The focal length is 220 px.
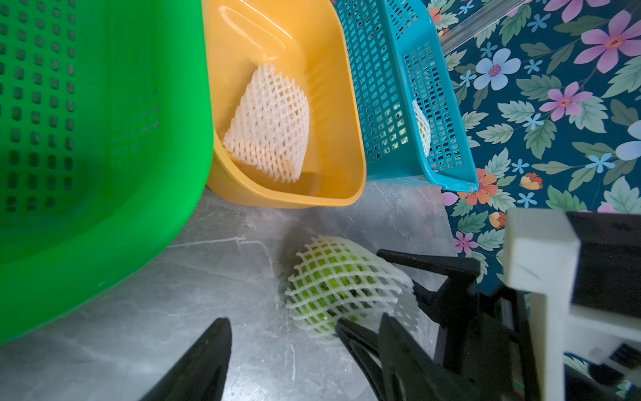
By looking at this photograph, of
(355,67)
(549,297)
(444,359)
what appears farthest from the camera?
(355,67)

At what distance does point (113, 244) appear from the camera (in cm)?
7.1

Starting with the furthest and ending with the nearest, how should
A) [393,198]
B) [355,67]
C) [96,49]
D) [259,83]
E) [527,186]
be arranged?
[527,186]
[393,198]
[355,67]
[259,83]
[96,49]

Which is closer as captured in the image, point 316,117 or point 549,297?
point 549,297

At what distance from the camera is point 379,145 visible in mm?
297

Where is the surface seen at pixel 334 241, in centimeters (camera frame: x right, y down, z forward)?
(2.2, 3.4, 20.5)

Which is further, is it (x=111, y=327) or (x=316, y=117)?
(x=316, y=117)

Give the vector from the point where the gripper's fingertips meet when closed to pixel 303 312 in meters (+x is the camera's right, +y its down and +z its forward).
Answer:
(-0.005, 0.039, 0.097)

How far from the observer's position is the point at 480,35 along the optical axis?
566 mm

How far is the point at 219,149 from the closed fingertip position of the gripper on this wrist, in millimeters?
101

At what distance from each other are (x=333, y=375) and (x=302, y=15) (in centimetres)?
38.3

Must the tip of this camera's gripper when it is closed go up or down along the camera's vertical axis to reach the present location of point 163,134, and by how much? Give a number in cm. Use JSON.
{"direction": "up", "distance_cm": 7.5}

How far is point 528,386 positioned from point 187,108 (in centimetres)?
21.2

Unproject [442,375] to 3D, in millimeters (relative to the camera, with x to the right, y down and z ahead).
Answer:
(40, 49, 67)

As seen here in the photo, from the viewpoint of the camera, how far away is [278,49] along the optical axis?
11.04 inches

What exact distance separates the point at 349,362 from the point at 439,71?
50.6 centimetres

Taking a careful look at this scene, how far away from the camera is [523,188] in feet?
1.746

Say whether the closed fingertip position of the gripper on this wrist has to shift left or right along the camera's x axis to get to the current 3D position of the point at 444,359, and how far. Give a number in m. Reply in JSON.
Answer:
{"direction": "right", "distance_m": 0.041}

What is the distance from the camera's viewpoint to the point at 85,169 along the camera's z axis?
13.6 centimetres

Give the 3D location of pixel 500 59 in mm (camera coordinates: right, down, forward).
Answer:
(465, -324, 544)

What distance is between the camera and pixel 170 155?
8.5cm

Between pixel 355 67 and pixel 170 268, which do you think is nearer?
pixel 170 268

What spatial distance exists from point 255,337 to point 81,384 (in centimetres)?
10.2

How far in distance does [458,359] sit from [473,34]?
28.33 inches

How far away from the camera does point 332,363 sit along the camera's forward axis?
0.756 ft

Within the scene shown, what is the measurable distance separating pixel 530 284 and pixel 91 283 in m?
0.168

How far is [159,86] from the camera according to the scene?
92 mm
